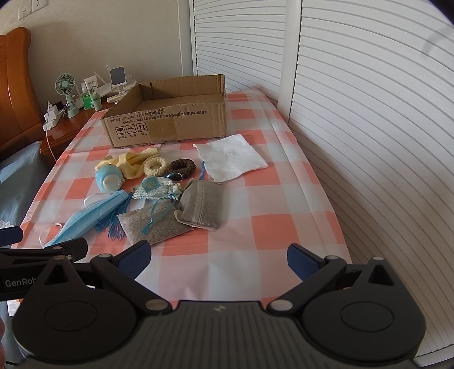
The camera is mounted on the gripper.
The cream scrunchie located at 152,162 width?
4.1 cm
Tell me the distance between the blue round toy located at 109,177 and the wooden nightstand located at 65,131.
60.8 cm
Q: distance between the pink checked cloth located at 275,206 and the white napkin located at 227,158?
12.8 cm
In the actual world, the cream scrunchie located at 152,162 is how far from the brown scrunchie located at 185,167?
5.9 cm
